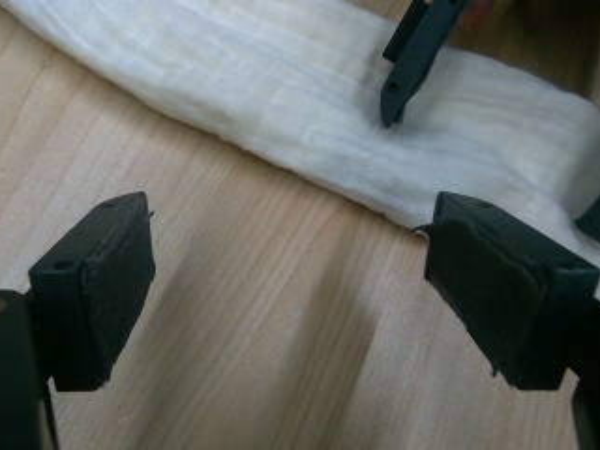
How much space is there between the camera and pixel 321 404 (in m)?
0.110

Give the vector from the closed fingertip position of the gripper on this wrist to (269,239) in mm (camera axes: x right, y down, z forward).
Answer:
(-9, 2, 12)

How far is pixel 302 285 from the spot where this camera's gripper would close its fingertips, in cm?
1.9

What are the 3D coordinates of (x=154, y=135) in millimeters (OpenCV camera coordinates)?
(-47, -29, 128)

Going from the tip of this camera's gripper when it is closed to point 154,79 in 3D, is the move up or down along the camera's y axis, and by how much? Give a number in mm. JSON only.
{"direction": "up", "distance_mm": 47}

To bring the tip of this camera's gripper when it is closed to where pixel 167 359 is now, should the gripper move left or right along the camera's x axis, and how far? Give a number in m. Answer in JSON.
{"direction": "left", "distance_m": 0.034}

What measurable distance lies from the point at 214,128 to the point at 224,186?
0.019 meters

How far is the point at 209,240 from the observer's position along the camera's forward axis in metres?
0.120

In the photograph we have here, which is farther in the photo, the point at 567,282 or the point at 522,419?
the point at 522,419

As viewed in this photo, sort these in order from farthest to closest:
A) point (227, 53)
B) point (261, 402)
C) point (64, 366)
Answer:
1. point (227, 53)
2. point (261, 402)
3. point (64, 366)

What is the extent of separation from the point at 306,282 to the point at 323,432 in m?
0.040

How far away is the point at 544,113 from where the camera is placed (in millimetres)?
142

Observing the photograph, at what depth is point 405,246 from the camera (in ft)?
0.440

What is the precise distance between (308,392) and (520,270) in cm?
6.4

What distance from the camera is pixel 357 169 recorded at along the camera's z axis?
121 mm

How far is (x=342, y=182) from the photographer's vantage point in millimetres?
128

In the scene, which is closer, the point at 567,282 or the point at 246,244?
the point at 567,282

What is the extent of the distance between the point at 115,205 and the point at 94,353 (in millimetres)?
35

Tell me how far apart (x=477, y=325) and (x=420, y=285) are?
0.046 meters

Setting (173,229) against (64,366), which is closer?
(64,366)

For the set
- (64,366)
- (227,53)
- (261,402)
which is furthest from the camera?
(227,53)

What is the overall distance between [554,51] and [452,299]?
15.3 cm

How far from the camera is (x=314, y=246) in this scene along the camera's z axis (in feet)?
0.416

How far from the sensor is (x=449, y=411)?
0.384 ft

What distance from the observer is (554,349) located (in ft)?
0.233

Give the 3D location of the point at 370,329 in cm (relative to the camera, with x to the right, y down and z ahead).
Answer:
(2.0, 3.0, 12.1)

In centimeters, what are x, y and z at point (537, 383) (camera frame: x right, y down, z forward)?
(4.0, 2.7, 7.2)
